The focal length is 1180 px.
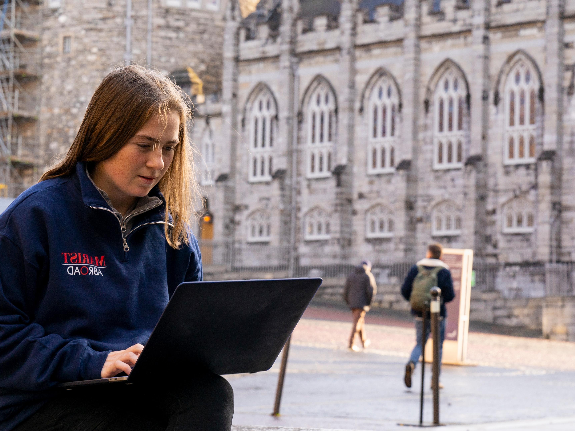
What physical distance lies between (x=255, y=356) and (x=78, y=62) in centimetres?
4320

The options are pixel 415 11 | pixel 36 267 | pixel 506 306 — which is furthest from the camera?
pixel 415 11

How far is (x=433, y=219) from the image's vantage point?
39638mm

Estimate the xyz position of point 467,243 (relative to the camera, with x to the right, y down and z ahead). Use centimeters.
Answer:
(583, 90, 3844)

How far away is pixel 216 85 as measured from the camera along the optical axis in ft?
155

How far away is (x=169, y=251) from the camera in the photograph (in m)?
3.80

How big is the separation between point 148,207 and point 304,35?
40198 millimetres

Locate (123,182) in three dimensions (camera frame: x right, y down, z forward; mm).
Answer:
(-489, -97, 3533)

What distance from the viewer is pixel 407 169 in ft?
131

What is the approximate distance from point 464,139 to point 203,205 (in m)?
36.2

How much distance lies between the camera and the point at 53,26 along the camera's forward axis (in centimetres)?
4614

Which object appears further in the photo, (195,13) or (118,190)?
(195,13)

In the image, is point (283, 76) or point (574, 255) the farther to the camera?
point (283, 76)

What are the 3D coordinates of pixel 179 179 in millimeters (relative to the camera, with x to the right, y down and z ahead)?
(-342, -113, 3735)

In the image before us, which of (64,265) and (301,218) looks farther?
(301,218)

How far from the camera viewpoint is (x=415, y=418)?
11306 mm

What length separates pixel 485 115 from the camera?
39034 millimetres

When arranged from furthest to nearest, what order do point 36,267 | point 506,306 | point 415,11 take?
point 415,11, point 506,306, point 36,267

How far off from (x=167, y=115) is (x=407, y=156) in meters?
37.1

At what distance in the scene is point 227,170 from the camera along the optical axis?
44.1 meters

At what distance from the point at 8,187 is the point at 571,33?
70.5 feet

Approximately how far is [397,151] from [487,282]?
6.31m

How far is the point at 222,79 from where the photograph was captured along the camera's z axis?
1826 inches
